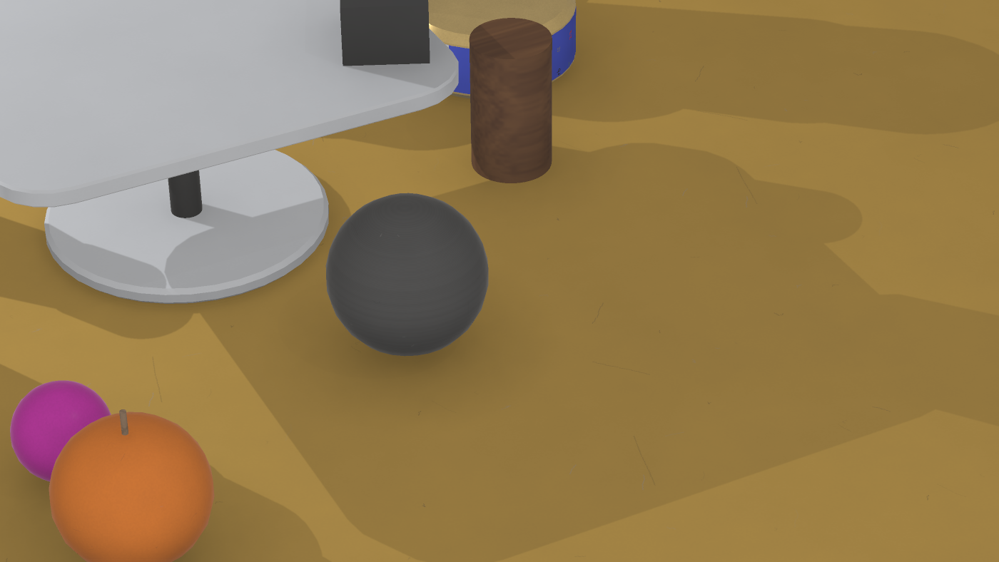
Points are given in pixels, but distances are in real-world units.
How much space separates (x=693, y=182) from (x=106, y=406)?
1.029 ft

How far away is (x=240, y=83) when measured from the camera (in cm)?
111.0

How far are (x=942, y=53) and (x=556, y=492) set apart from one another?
38.6 centimetres

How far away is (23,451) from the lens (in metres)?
1.027

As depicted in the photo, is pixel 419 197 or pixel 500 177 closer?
pixel 419 197

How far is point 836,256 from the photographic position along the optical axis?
1.169m

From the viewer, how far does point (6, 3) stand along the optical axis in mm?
1167

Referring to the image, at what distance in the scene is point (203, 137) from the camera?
1076mm

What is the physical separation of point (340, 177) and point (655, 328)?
18.2cm

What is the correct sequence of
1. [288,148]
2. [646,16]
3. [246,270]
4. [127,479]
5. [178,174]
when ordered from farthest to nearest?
[646,16], [288,148], [246,270], [178,174], [127,479]

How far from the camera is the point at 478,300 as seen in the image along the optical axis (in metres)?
1.090

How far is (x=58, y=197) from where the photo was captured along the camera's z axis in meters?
1.047

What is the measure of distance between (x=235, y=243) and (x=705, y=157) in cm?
22.4

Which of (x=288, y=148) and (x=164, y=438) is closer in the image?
(x=164, y=438)

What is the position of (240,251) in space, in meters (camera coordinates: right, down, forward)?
(-0.112, -0.013, 1.162)

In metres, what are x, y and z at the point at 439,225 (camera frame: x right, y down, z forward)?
(-0.024, -0.022, 1.078)

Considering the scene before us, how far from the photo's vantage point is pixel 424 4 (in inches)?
43.57

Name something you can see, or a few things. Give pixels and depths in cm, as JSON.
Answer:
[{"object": "ball", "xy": [52, 422], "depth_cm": 102.2}]
